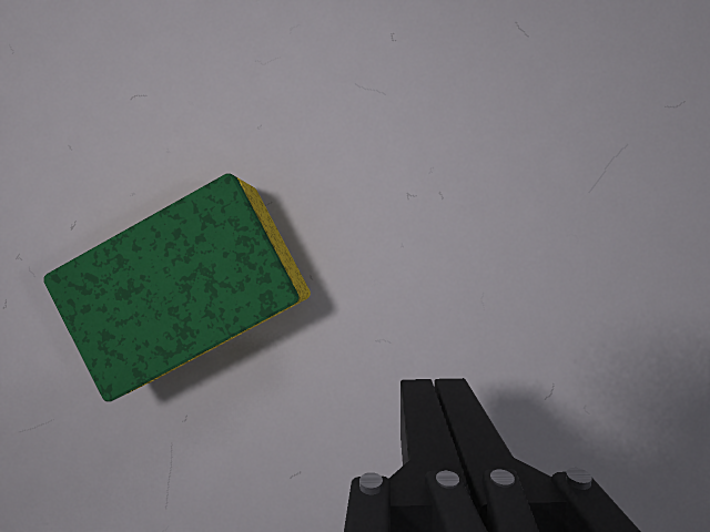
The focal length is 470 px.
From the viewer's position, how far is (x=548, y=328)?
21.9 cm

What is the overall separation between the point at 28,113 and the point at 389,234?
0.638 ft

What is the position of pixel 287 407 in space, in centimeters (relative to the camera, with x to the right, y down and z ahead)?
(-3.3, 6.9, 22.8)

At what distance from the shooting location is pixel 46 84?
23.7 cm

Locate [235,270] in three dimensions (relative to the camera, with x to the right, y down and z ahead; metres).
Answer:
(-0.050, 0.002, 0.193)

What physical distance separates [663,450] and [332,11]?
0.853 feet

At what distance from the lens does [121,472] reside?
0.23 m

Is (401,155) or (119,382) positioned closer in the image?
(119,382)

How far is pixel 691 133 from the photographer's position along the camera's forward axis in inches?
8.44

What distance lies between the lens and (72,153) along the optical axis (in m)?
0.24

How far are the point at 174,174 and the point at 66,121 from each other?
0.06m

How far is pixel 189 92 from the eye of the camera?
9.11 inches

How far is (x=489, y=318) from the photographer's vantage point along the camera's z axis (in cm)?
22.1

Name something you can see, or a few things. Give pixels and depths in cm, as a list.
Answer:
- sponge (175, 286): 19.5 cm

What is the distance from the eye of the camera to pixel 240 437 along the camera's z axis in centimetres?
22.9

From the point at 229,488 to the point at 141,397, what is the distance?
2.48 inches

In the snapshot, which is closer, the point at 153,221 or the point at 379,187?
the point at 153,221
